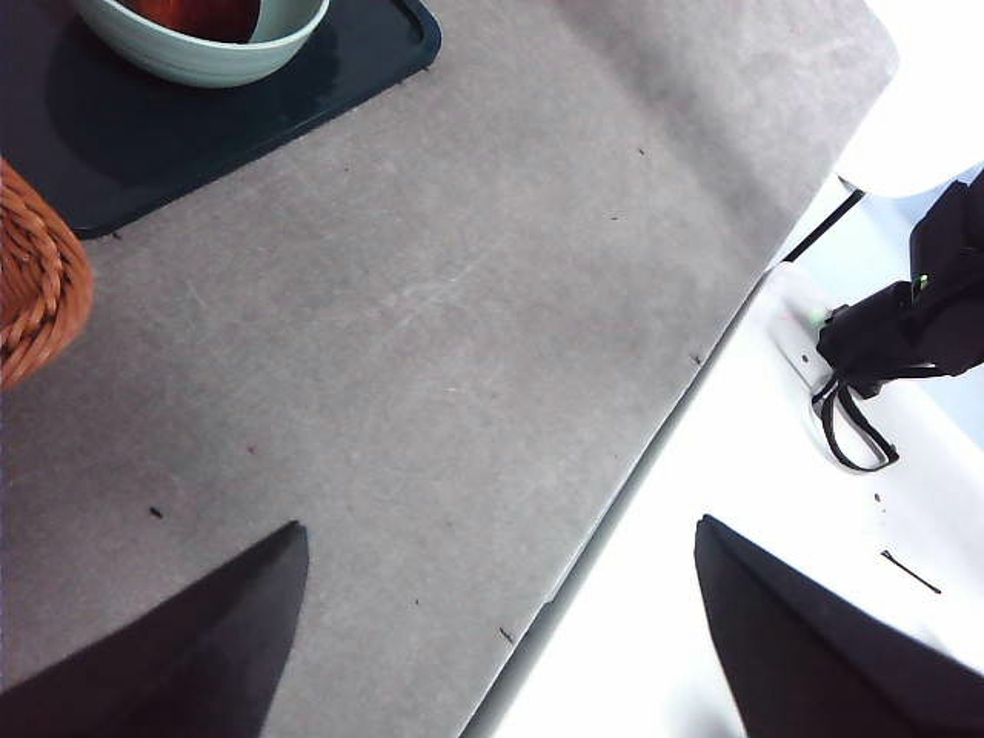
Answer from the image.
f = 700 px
Pointing the fingers straight at the bowl @ (x=202, y=46) calls for a shift of 12.8cm to the left and 9.5cm up.
Relative to where the gripper currently aims, the wicker basket @ (x=33, y=275) lies 15.5cm to the left and 1.9cm up.
